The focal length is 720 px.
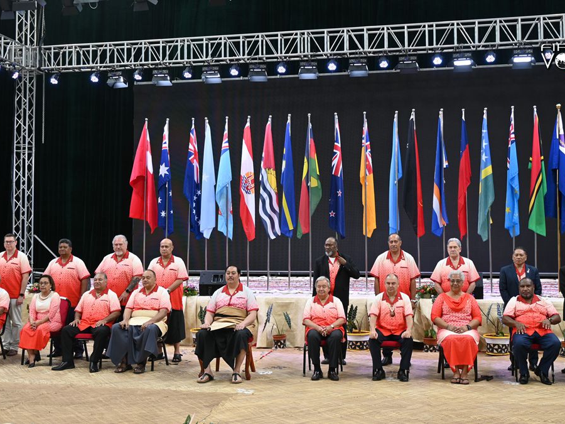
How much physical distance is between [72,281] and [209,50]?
6.79m

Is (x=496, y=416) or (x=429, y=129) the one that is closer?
(x=496, y=416)

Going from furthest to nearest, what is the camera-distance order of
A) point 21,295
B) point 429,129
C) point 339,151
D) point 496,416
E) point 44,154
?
point 44,154 > point 429,129 > point 339,151 > point 21,295 > point 496,416

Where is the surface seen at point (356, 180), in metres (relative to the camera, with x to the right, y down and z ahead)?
(1.53, -0.65, 14.83)

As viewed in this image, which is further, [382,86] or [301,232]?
[382,86]

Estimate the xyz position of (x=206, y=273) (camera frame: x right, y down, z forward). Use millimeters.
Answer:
(-1107, 901, 10539)

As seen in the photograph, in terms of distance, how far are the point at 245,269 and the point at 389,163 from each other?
3.78 m

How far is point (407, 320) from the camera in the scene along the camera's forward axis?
804 cm

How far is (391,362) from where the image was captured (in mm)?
8713

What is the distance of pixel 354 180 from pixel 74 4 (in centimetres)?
660

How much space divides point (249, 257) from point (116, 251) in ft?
20.7

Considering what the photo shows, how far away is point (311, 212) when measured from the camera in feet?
38.5

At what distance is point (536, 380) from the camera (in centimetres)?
781

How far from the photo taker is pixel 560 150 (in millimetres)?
10771

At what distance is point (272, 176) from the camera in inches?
465

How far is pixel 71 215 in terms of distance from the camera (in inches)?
673

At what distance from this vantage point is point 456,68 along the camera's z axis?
1228cm

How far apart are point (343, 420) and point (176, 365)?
3.27m

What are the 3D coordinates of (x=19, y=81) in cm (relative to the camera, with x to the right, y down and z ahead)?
(-594, -294, 1621)

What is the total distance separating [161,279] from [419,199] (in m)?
4.69

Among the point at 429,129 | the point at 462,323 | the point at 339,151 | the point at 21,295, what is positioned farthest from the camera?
the point at 429,129

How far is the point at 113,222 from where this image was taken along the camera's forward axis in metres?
16.8

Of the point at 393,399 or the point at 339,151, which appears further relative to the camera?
the point at 339,151
